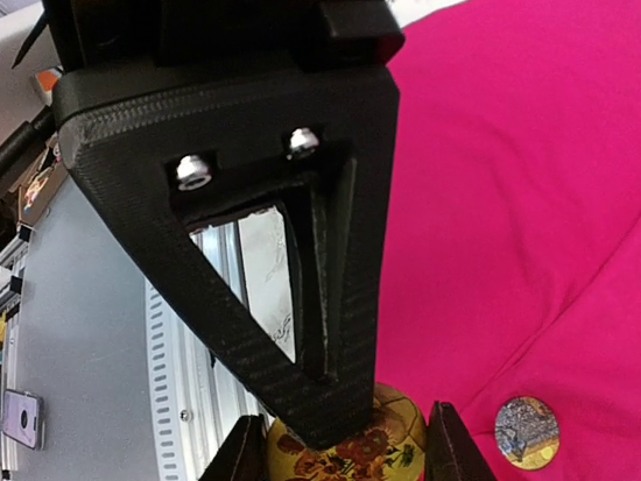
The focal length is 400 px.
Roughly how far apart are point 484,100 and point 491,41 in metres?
0.07

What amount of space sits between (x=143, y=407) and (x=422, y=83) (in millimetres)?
403

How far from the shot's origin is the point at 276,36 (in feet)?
0.22

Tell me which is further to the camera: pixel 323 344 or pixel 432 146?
pixel 432 146

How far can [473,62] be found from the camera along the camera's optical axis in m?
0.31

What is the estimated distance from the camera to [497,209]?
0.848ft

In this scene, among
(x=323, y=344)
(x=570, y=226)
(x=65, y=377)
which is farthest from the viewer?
(x=65, y=377)

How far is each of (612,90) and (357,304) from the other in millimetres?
301

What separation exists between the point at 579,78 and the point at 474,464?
12.37 inches

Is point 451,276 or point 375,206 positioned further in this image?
point 451,276

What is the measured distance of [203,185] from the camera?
0.236 feet

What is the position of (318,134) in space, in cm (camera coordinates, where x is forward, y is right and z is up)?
(7.5, 0.0, 2.0)

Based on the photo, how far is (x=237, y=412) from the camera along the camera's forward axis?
0.982ft

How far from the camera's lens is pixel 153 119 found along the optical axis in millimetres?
58

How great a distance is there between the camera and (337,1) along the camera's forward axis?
0.212 ft

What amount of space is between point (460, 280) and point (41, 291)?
0.61 metres

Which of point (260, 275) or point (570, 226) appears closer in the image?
point (570, 226)

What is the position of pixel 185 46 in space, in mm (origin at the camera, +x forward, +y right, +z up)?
(59, -23, 32)

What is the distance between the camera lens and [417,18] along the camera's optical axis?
0.37m

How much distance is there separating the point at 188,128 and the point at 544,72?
320 millimetres

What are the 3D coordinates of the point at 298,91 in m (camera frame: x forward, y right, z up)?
(0.070, -0.004, 0.027)

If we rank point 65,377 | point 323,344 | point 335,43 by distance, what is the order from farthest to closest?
point 65,377, point 323,344, point 335,43

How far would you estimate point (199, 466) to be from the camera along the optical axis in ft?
0.97
